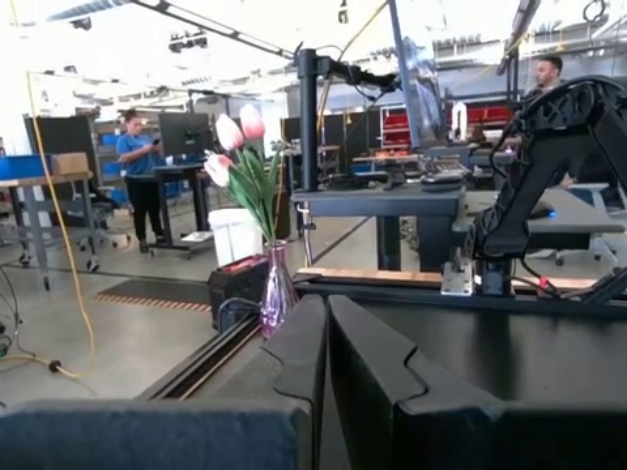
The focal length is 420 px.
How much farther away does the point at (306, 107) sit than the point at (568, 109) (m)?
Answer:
0.78
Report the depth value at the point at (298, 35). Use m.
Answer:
4.92
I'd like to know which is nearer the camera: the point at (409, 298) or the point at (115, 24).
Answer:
point at (409, 298)
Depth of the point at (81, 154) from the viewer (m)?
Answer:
3.82
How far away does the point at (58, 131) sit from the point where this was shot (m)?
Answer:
3.88
